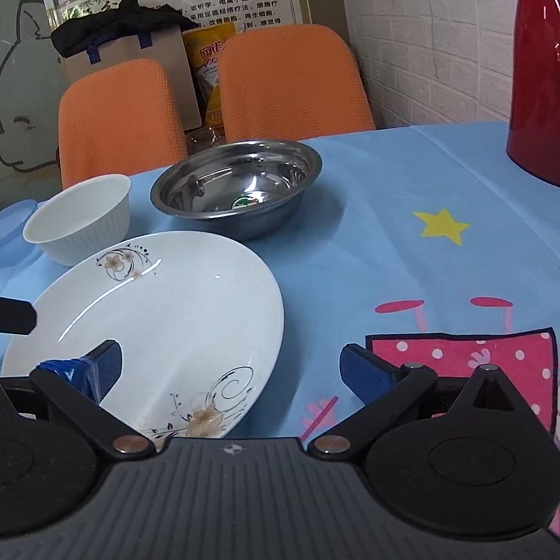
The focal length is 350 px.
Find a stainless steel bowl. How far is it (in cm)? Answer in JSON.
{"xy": [243, 189], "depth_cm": 31.3}
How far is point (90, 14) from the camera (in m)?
0.91
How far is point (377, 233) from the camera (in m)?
0.25
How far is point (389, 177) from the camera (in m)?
0.31
